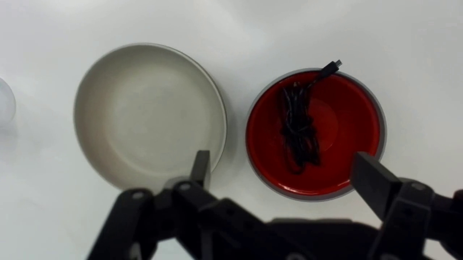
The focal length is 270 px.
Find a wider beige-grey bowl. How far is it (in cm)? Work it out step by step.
Position in the image: (150, 117)
Endpoints: (120, 47), (173, 177)
Size in pixels = √((173 − 120)² + (177 − 47)²) = 140 px
Physical size ≈ 20.3 cm
Distance = focal length × physical size / size in pixels = 270 × 20.3 / 140 = 39.1 cm
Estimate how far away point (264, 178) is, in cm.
35.2
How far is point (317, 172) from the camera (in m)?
0.379
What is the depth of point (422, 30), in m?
0.360
